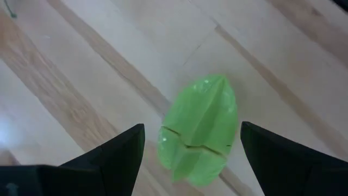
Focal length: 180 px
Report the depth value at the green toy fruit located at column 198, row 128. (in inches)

Close to 4.4 in.

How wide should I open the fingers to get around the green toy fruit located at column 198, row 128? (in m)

Just about 0.048 m.

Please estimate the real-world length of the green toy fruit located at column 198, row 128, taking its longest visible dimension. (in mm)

It comes to about 71 mm.

